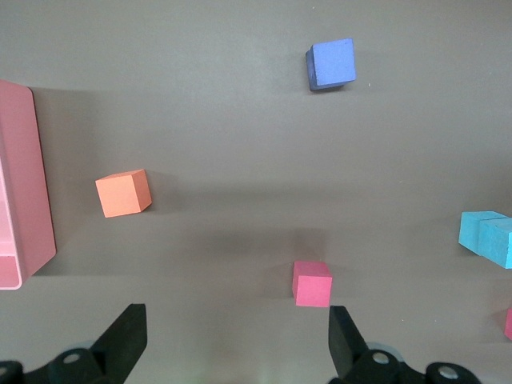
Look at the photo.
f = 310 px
> Would you say the orange block @ 123,192 is less than 90 cm from the gripper's fingertips? (yes/no)
Yes
